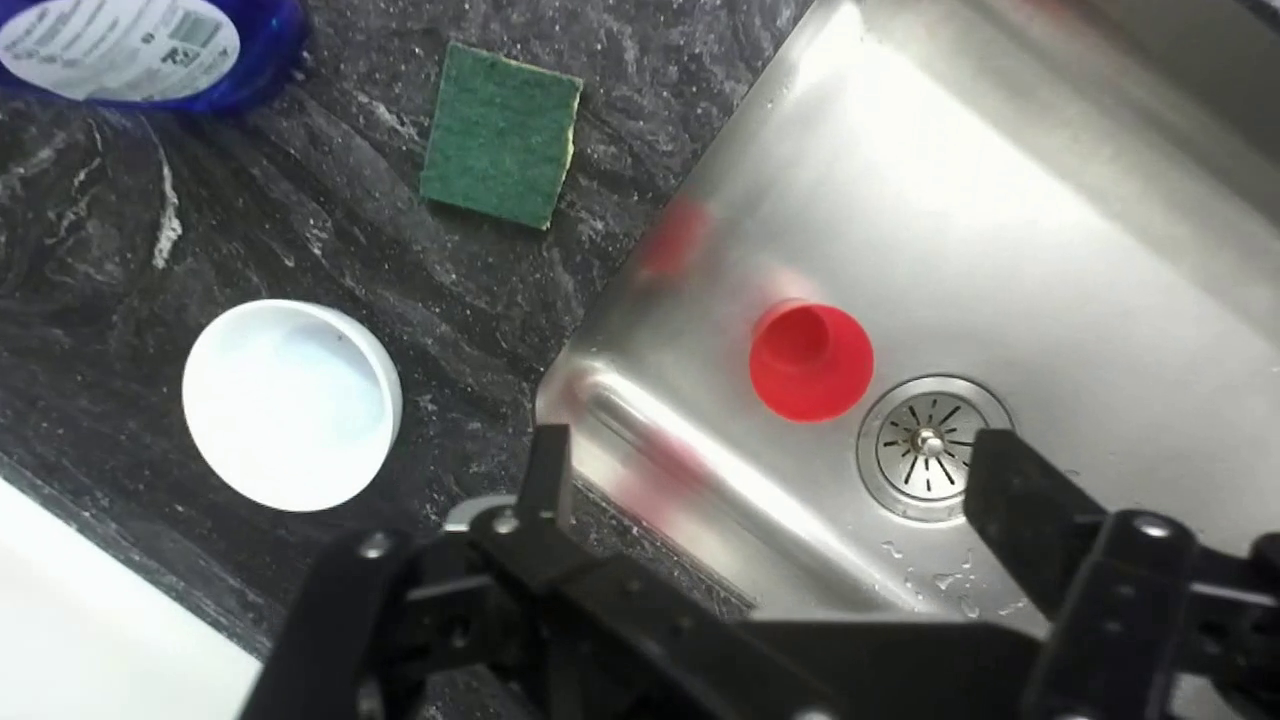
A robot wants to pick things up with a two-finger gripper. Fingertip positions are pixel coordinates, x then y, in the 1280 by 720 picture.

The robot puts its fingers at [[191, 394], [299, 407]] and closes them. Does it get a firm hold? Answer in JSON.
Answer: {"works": true}

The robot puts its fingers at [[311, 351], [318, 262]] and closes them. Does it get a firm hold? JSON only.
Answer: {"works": true}

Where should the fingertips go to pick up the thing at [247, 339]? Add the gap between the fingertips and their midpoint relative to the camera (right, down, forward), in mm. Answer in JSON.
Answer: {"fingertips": [[307, 355], [311, 257]], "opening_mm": 55, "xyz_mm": [-181, -31, 402]}

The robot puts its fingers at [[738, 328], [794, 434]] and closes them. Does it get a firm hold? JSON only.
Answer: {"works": true}

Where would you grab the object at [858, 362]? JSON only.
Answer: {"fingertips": [[769, 426], [878, 349]]}

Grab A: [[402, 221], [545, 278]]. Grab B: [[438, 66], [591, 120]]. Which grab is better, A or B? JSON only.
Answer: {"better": "B", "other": "misses"}

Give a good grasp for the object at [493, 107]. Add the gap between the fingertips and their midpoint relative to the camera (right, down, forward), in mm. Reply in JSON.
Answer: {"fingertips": [[426, 117], [588, 165]], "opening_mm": 90, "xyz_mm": [-70, -117, 387]}

